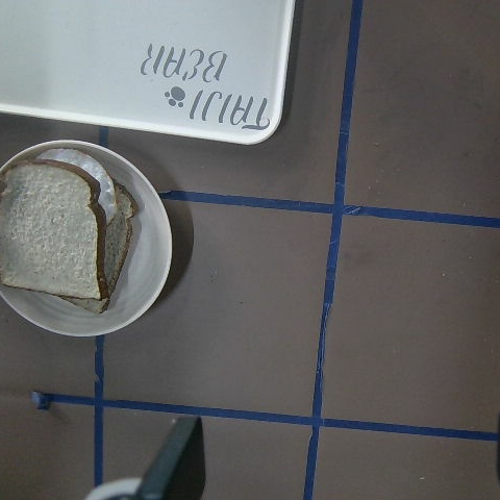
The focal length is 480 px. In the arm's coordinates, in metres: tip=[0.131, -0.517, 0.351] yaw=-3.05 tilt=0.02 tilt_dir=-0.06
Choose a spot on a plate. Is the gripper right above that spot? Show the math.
Plate: at (144, 275)
Where the gripper would land: (330, 268)
Offset right in the image ≈ -0.197 m
Offset up in the image ≈ -0.003 m
Image right, in the arm's axes = (cos(yaw), sin(yaw)) = (cos(-3.05), sin(-3.05)) = (-0.996, -0.091)
Image up, in the arm's axes = (-sin(yaw), cos(yaw)) = (0.091, -0.996)
Move = offset right × image right + offset up × image up = -0.197 × (-0.996, -0.091) + (-0.003) × (0.091, -0.996) = (0.196, 0.021) m
Target = tip + move = (0.131, -0.517) + (0.196, 0.021) = (0.327, -0.496) m
Distance to move = √(0.196² + 0.021²) = 0.197 m
Lined up (within 0.02 m)? 0.197 ≥ 0.02, so no
